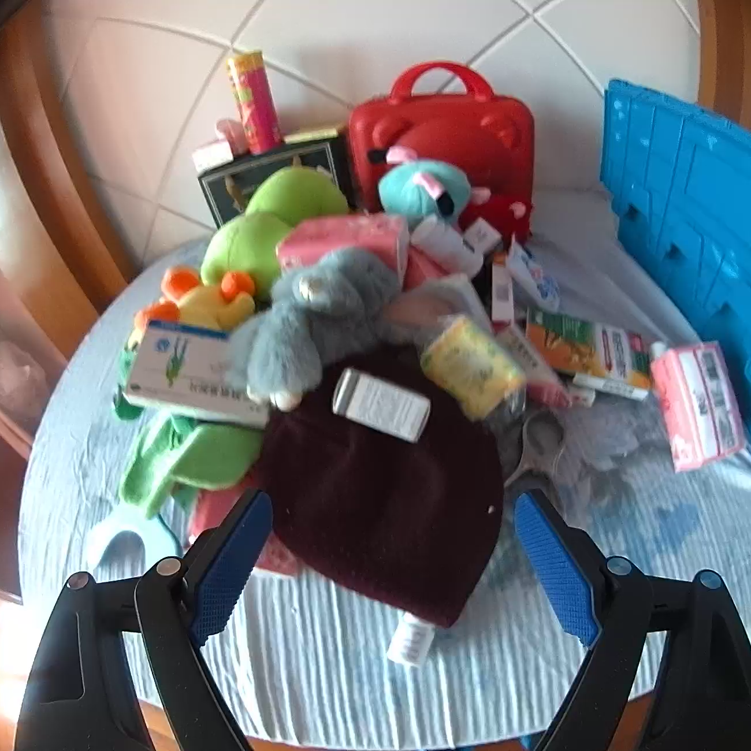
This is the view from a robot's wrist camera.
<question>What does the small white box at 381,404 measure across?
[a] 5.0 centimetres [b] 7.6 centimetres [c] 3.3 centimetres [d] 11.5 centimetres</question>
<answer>[c] 3.3 centimetres</answer>
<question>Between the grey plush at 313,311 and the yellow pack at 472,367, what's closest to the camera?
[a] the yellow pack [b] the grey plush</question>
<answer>[b] the grey plush</answer>
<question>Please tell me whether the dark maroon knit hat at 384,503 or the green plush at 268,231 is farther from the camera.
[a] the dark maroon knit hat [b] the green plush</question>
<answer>[b] the green plush</answer>
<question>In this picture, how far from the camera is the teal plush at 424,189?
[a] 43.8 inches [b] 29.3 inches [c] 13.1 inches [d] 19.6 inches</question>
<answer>[c] 13.1 inches</answer>
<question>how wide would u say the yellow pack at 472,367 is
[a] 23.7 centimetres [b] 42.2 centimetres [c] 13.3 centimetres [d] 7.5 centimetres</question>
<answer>[d] 7.5 centimetres</answer>
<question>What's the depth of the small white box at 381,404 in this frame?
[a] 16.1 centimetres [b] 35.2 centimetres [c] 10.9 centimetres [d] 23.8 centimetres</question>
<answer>[d] 23.8 centimetres</answer>
